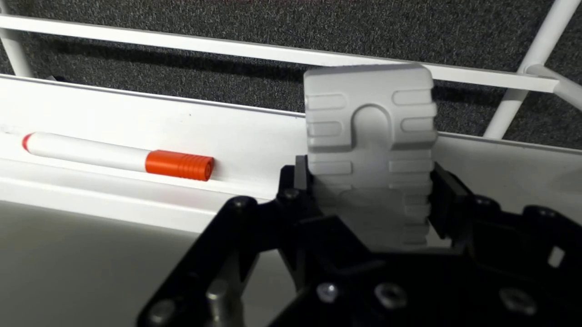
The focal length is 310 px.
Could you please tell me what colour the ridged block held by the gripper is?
The ridged block is light grey.

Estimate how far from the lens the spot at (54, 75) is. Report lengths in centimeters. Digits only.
96.3

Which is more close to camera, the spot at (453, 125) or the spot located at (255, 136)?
spot located at (255, 136)

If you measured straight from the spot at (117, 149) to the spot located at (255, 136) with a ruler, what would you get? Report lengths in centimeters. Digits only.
9.9

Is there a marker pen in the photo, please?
Yes, there is.

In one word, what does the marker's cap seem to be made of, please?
Plastic.

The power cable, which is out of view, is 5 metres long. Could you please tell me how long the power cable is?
The power cable is 5 metres long.

